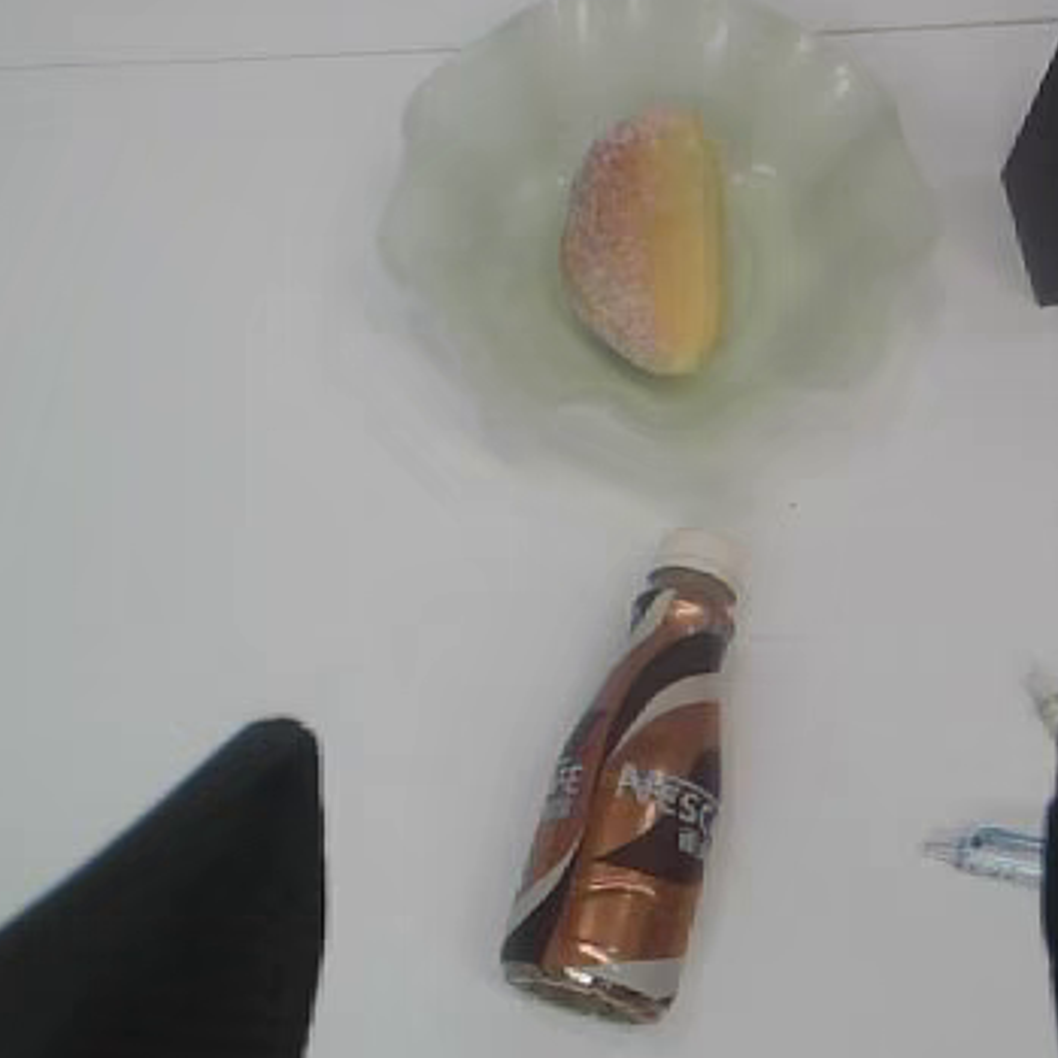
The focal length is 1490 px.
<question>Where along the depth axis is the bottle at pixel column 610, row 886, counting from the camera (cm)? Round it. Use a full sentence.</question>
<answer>From the lens, the bottle at pixel column 610, row 886 is about 46 centimetres away.</answer>
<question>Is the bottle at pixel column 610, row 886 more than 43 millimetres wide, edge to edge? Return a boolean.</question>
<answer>True</answer>
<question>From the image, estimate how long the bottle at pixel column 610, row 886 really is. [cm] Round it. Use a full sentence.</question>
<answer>A ruler laid along the bottle at pixel column 610, row 886 would read about 16 centimetres.</answer>
